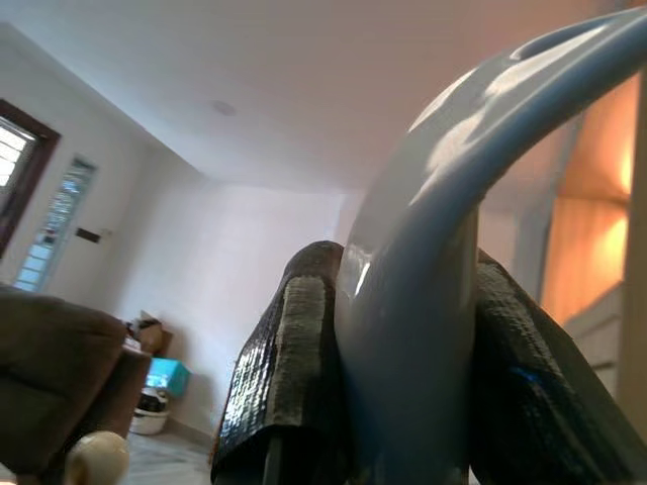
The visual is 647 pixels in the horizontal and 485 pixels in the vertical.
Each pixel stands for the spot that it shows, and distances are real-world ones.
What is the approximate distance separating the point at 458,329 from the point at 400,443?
0.019 m

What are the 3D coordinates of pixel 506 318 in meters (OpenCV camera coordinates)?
(0.027, 0.012, 0.061)

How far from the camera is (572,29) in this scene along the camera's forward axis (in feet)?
0.212

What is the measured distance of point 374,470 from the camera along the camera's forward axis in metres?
0.062

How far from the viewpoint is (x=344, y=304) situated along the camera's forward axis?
6.0 centimetres

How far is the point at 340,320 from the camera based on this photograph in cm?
6.1

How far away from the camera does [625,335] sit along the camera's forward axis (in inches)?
32.24

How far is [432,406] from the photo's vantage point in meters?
0.058

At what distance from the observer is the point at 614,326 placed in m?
0.850

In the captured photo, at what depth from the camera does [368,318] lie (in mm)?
57

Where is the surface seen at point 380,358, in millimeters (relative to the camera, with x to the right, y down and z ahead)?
(8, 17, 57)

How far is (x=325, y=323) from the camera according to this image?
0.208 feet

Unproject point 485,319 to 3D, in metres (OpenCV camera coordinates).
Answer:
(0.024, 0.013, 0.062)
